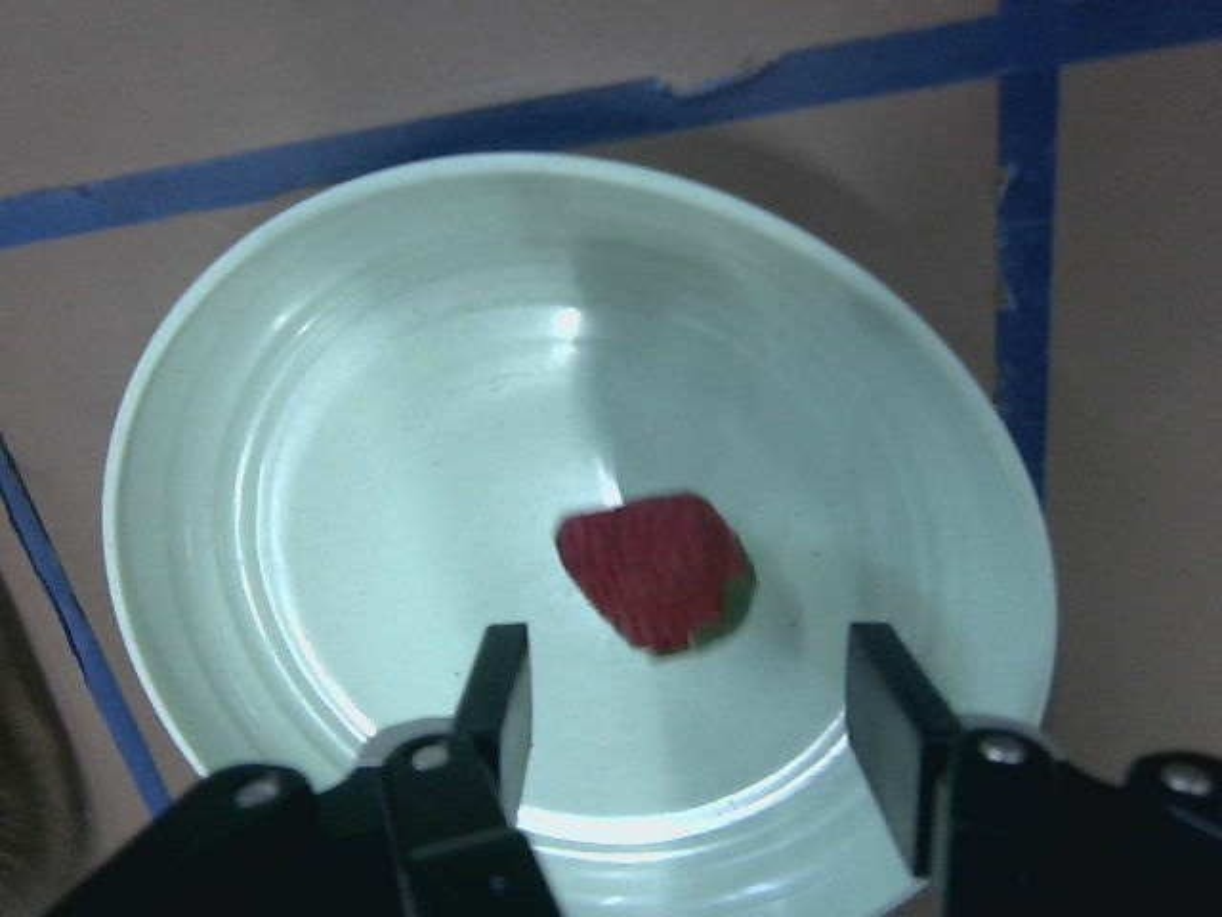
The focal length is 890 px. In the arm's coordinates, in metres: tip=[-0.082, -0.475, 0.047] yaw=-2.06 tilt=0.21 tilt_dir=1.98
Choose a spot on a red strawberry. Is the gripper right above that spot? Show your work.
Red strawberry: pixel (659, 564)
Spot straight below the gripper: (701, 596)
Error right in the image: about -0.008 m
Error up in the image: about 0.007 m
Image right, in the arm's axes = (cos(yaw), sin(yaw)) = (cos(-2.06), sin(-2.06)) = (-0.470, -0.883)
Image up, in the arm's axes = (-sin(yaw), cos(yaw)) = (0.883, -0.470)
Move = error right * image right + error up * image up = -0.008 * (-0.470, -0.883) + 0.007 * (0.883, -0.470) = (0.010, 0.004) m
Goal = tip + move = (-0.082, -0.475) + (0.010, 0.004) = (-0.072, -0.471) m
Distance to move = sqrt(0.010^2 + 0.004^2) = 0.011 m
Lined up (within 0.02 m)? 0.011 < 0.02, so yes
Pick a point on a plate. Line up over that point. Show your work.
Plate: pixel (464, 352)
Spot straight below the gripper: (701, 596)
Error right in the image: about -0.050 m
Error up in the image: about 0.048 m
Image right, in the arm's axes = (cos(yaw), sin(yaw)) = (cos(-2.06), sin(-2.06)) = (-0.470, -0.883)
Image up, in the arm's axes = (-sin(yaw), cos(yaw)) = (0.883, -0.470)
Move = error right * image right + error up * image up = -0.050 * (-0.470, -0.883) + 0.048 * (0.883, -0.470) = (0.066, 0.022) m
Goal = tip + move = (-0.082, -0.475) + (0.066, 0.022) = (-0.016, -0.453) m
Distance to move = sqrt(0.066^2 + 0.022^2) = 0.070 m
Lined up to begin with (within 0.02 m)? 0.070 >= 0.02, so no
